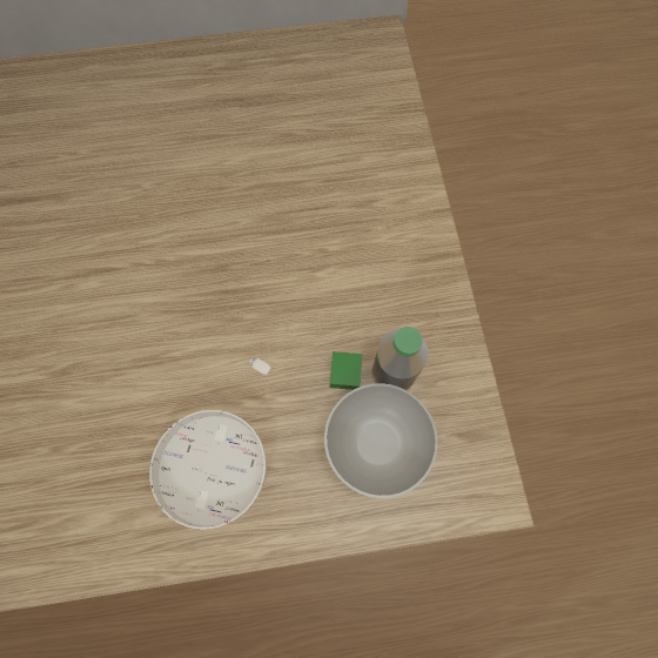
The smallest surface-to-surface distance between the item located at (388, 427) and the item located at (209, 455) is 7.3 centimetres.
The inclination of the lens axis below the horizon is 70 degrees.
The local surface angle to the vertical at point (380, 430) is 90 degrees.
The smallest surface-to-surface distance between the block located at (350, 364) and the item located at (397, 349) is 1.5 centimetres.
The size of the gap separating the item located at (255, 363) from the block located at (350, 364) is 7.7 centimetres.
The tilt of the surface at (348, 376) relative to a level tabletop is 0 degrees.
